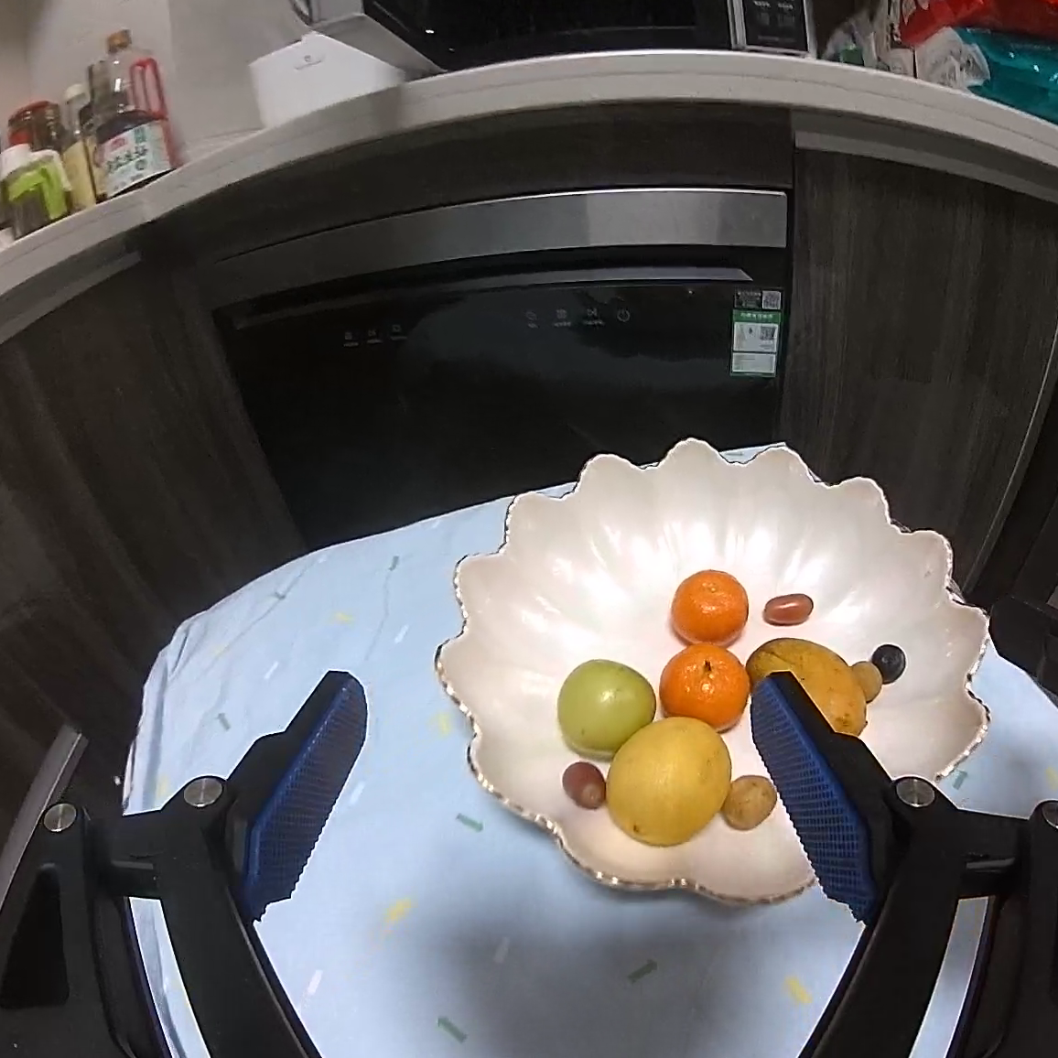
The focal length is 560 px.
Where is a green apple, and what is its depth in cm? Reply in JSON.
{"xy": [608, 699], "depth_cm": 25.3}
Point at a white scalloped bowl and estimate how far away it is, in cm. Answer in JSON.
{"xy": [582, 580], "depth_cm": 34.4}
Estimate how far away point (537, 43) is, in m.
0.467
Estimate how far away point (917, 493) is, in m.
0.540
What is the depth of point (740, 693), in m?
0.264
